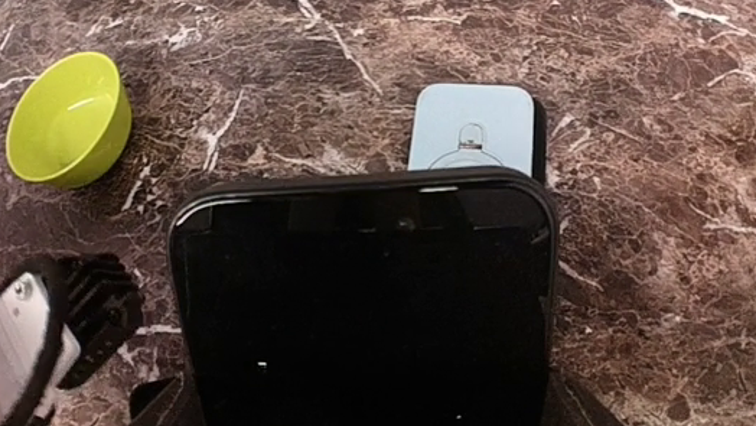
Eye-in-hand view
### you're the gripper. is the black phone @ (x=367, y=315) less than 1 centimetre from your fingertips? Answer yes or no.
no

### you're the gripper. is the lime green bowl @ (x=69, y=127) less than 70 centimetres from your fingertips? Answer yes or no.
yes

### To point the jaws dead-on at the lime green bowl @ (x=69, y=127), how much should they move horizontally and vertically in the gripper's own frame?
left by 25.3 centimetres, down by 4.8 centimetres

